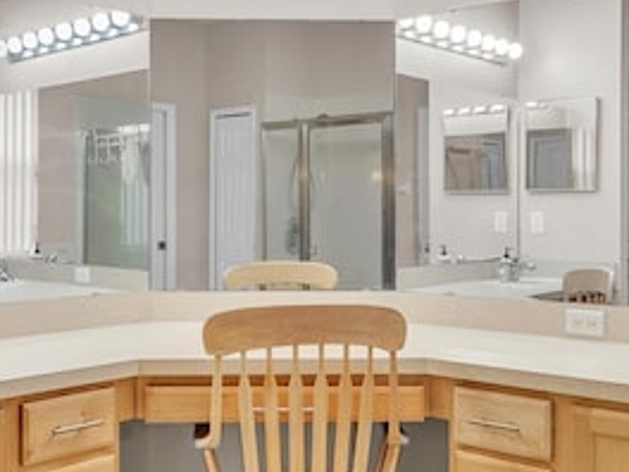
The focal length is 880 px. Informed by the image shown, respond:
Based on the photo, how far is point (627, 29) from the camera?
2.42 meters

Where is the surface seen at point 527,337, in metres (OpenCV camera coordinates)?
(0.61, 0.29, 2.53)

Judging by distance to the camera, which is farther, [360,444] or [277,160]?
[277,160]

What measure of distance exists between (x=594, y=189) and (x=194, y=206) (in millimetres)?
1209

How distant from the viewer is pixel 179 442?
2.82 m

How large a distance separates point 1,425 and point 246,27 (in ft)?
4.89

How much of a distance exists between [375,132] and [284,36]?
16.6 inches

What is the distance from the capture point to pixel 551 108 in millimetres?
2548

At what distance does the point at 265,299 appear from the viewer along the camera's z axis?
277 cm

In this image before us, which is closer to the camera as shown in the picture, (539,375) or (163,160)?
(539,375)

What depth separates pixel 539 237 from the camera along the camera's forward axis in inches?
101

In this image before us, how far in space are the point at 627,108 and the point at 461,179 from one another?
54cm

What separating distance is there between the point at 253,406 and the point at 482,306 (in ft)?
2.80

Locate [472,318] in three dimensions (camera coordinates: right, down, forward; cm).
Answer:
(48, 25, 269)

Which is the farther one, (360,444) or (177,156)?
(177,156)

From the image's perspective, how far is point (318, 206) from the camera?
2.80m

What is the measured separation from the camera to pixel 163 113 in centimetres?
279

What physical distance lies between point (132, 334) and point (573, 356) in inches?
47.7

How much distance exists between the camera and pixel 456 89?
8.93 feet

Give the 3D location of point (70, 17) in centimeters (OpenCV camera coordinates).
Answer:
(-74, -66, 261)

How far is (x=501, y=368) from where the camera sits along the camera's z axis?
80.7 inches
